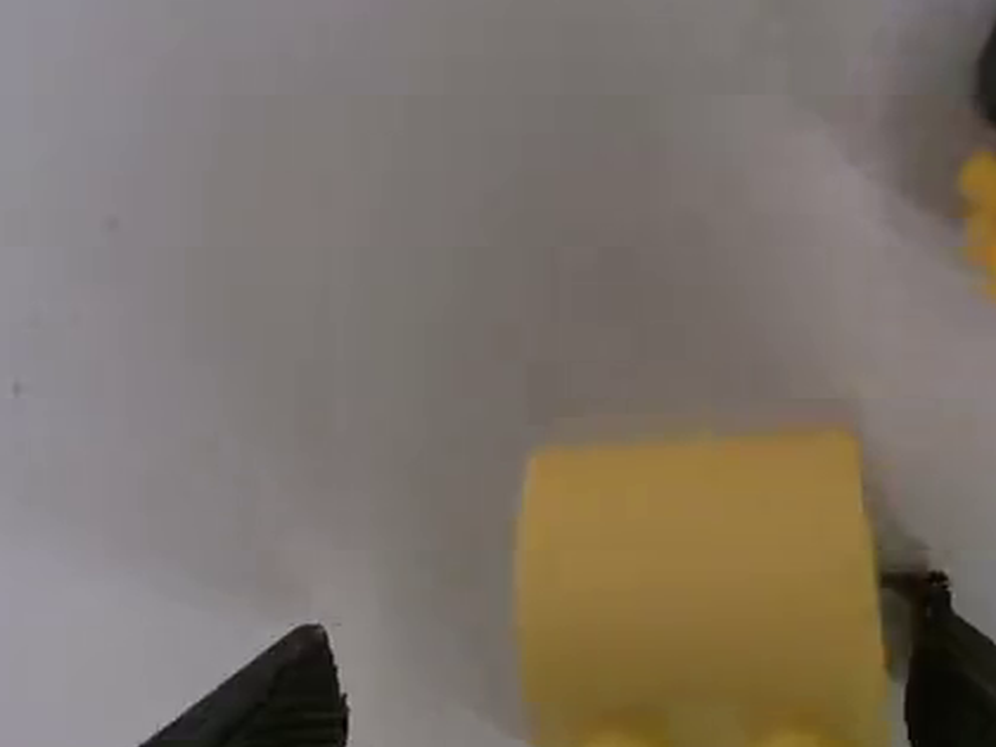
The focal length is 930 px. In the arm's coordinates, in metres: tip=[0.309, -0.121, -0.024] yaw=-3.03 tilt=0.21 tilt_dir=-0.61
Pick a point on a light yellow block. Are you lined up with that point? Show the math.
Light yellow block: at (698, 572)
Going straight down, the gripper lands at: (622, 667)
Offset right in the picture ≈ 0.008 m
Offset up in the picture ≈ 0.021 m
Picture right, in the arm's axes = (cos(yaw), sin(yaw)) = (cos(-3.03), sin(-3.03)) = (-0.994, -0.111)
Picture up, in the arm's axes = (-sin(yaw), cos(yaw)) = (0.111, -0.994)
Move = offset right · picture right + offset up · picture up = 0.008 · (-0.994, -0.111) + 0.021 · (0.111, -0.994) = (-0.006, -0.022) m
New position = tip + move = (0.309, -0.121) + (-0.006, -0.022) = (0.303, -0.143) m
Length of the move = √((-0.006)² + (-0.022)²) = 0.023 m
Lined up (within 0.02 m)? 0.023 ≥ 0.02, so no
